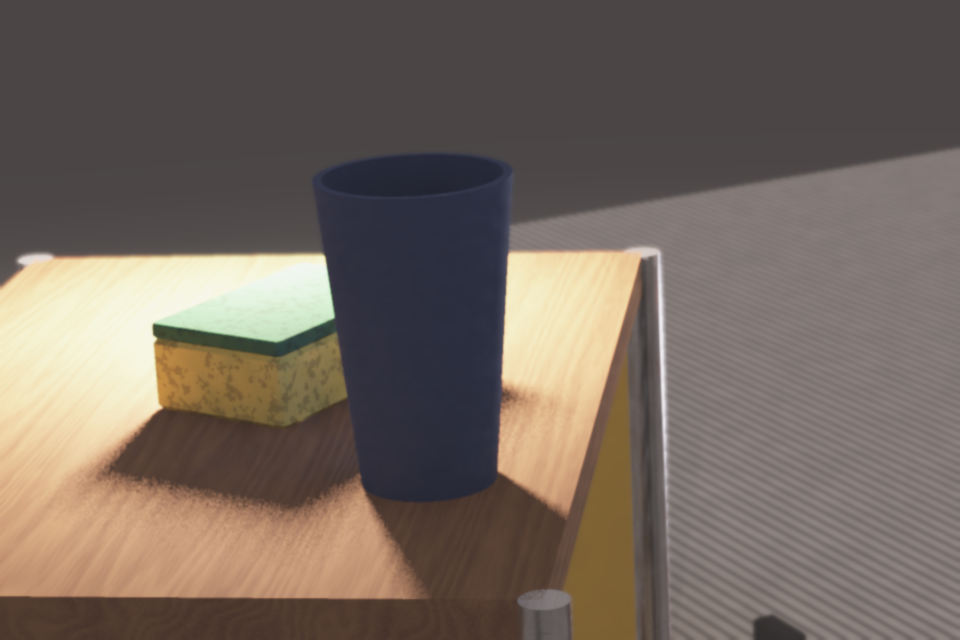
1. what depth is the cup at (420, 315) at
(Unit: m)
Roughly 0.840 m.
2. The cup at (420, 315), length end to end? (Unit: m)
Roughly 0.119 m.
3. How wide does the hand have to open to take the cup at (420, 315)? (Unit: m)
Roughly 0.056 m.
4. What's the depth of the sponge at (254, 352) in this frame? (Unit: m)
Roughly 0.941 m.
